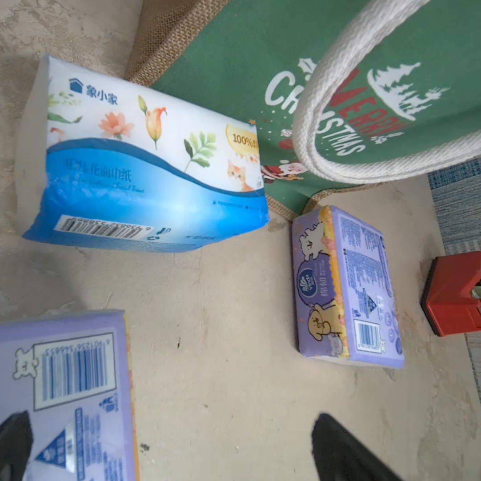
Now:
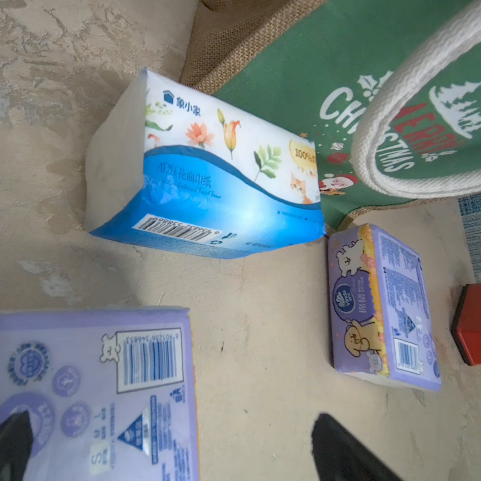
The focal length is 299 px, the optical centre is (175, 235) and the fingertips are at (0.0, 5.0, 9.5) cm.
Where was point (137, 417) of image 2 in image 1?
[59, 433]
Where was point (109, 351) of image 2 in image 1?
[25, 366]
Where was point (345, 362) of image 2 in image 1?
[309, 346]
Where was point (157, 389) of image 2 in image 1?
[83, 401]
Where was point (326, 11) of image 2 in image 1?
out of view
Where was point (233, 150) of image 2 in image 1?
[157, 139]
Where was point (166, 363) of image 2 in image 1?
[95, 372]
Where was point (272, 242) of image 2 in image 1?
[215, 233]
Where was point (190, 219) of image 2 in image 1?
[112, 217]
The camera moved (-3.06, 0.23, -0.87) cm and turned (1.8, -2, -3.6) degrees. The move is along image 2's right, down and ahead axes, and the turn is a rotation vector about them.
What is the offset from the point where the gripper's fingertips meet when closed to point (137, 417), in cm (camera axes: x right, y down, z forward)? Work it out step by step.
Same point in image 1: (59, 433)
Lens distortion: small
With the camera's turn undone = (59, 433) rotated by (-1.8, 2, 3.6) degrees = (56, 436)
Parallax in x = 56 - 137 = -81 px
Pixels from centre = 56 - 175 = -119 px
Depth = (focal length * move right - pixels from centre * move ahead) / parallax = (299 * (-3.06) - (-119) * (-0.87)) / (-81) = (-914.94 - 103.53) / (-81) = -1018.47 / (-81) = 12.6 cm
Right of the camera: about -1.6 cm
Down from the camera: about 7.2 cm
From the fingertips = (right, down, depth) - fingertips = (-1.6, 7.2, 12.6) - (0.0, 5.0, 9.5) = (-1.6, 2.2, 3.1) cm
If I closed now, would that point be between the fingertips? no
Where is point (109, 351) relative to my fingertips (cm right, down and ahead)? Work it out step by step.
Same point in image 1: (25, 366)
Lens distortion: small
With the camera's turn undone = (25, 366) rotated by (-1.8, 2, 3.6) degrees = (28, 366)
Parallax in x = 28 - 109 = -81 px
Pixels from centre = 28 - 175 = -147 px
Depth = (focal length * move right - pixels from centre * move ahead) / parallax = (299 * (-3.06) - (-147) * (-0.87)) / (-81) = (-914.94 - 127.89) / (-81) = -1042.83 / (-81) = 12.9 cm
Right of the camera: about -2.8 cm
Down from the camera: about 4.7 cm
From the fingertips = (right, down, depth) - fingertips = (-2.8, 4.7, 12.9) - (0.0, 5.0, 9.5) = (-2.8, -0.3, 3.4) cm
If I closed now, would that point be between the fingertips? no
